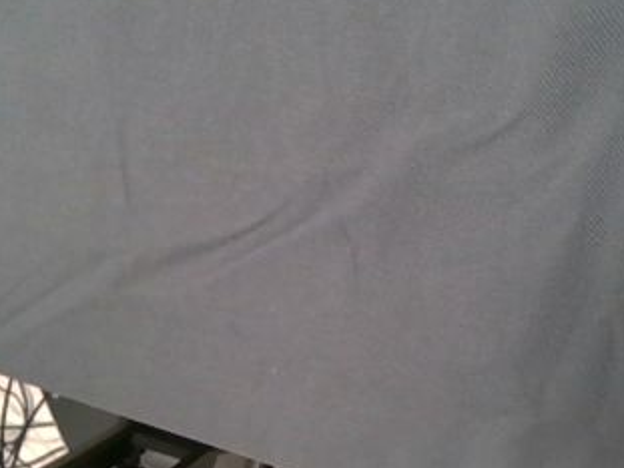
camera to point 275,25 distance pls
~22.8 cm
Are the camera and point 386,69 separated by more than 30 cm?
No
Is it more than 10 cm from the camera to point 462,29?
Yes
